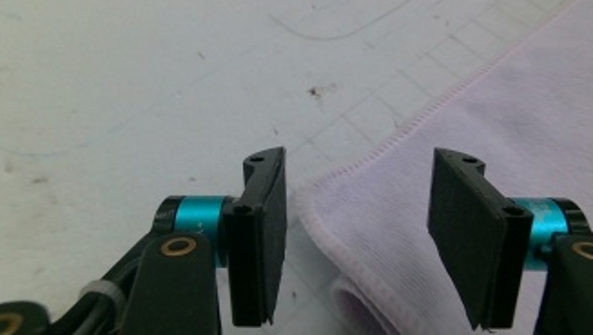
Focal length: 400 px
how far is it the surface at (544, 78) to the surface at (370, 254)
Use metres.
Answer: 0.127 m
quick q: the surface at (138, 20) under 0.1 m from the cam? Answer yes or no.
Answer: no
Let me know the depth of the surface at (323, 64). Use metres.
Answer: 0.186 m
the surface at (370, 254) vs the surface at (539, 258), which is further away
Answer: the surface at (370, 254)
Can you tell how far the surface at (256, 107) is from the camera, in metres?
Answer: 0.173 m
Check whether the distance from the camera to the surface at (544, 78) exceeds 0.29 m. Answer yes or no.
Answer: no
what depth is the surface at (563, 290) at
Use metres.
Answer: 0.062 m
